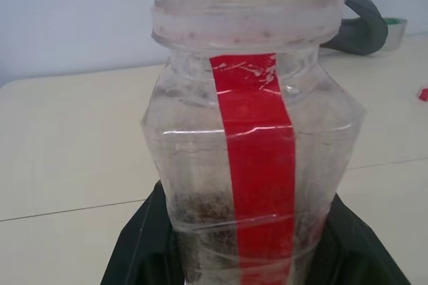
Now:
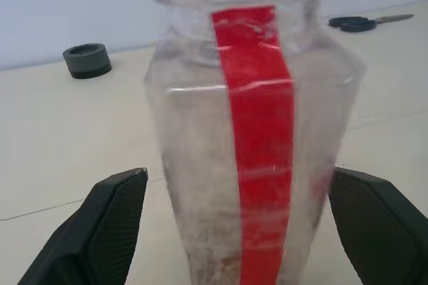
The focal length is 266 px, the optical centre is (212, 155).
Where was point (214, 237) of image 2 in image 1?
moved
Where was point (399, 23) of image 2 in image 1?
out of view
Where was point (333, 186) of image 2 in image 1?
on the gripper
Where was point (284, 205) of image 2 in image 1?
on the gripper
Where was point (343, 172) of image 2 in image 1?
on the gripper
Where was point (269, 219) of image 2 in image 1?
moved
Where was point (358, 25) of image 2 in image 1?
out of view
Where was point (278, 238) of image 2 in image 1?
on the gripper
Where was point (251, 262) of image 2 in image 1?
moved
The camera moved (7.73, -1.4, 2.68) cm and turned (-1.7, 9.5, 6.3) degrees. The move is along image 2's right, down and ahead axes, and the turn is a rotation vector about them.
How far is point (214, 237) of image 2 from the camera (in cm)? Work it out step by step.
Same point in image 1: it moved, so can't triangulate
Estimated depth ≈ 8.0 cm
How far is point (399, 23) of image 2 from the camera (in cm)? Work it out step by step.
Same point in image 1: out of view, so can't triangulate
Estimated depth ≈ 51.6 cm
